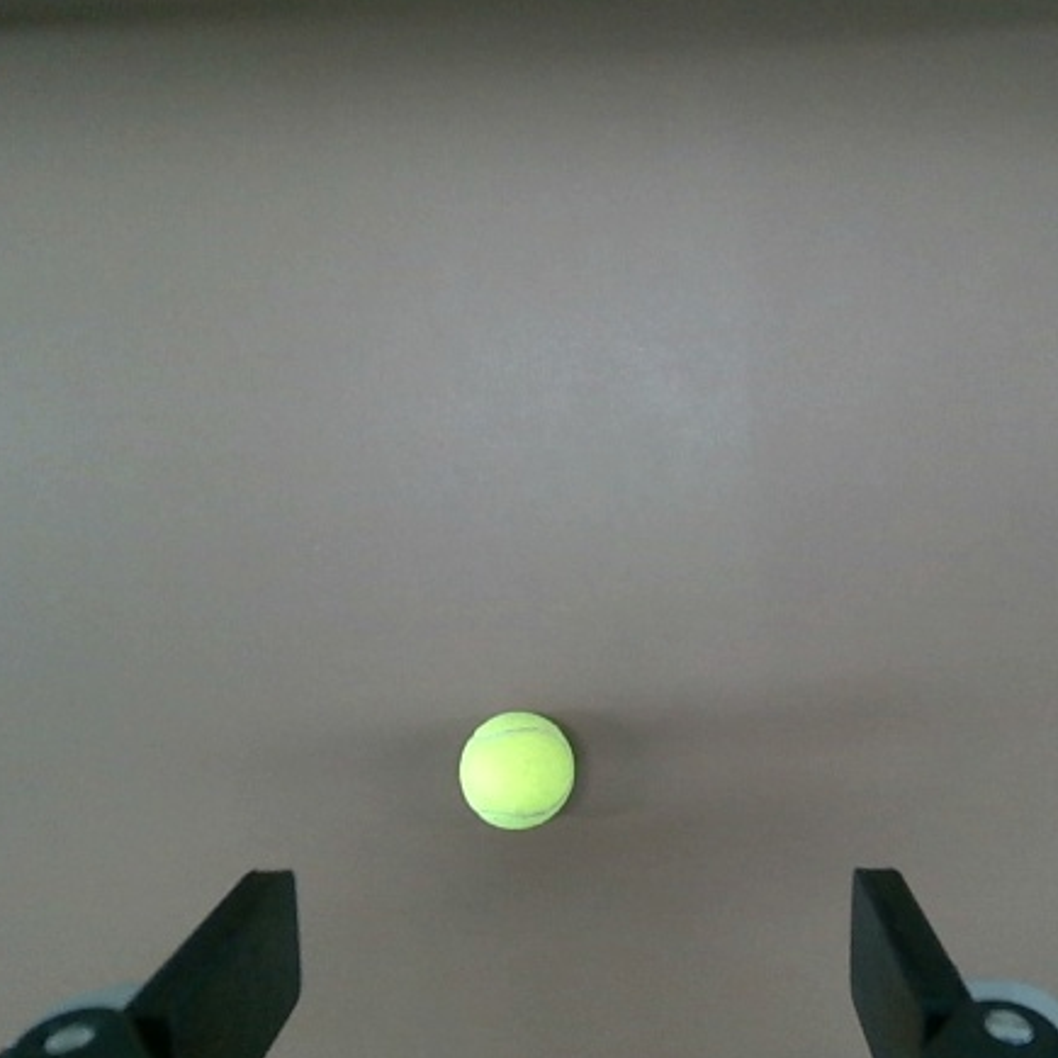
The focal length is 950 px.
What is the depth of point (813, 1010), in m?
0.568
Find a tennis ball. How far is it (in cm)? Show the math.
Position in the image: (519, 764)
Opposite edges: (516, 713), (516, 828)
Size in the image = 828 - 713 = 115 px
Real size ≈ 6.3 cm
Depth = focal length * real size / size in the image = 950 * 6.3 / 115 = 52.0 cm
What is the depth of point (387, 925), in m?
0.564
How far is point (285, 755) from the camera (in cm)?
56.0
